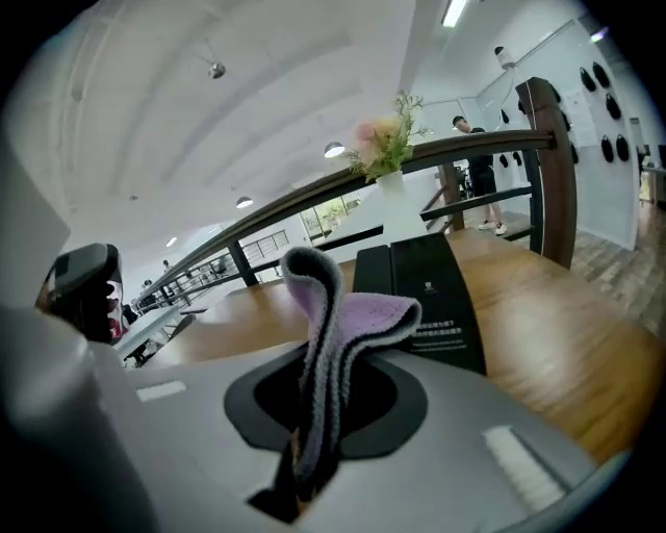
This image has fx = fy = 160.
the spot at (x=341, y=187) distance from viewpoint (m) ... 0.61
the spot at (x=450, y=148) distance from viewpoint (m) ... 0.44
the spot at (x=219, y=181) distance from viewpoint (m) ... 4.64
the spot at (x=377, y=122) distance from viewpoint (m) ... 0.22
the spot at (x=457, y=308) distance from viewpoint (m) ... 0.12
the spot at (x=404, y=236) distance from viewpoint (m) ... 0.36
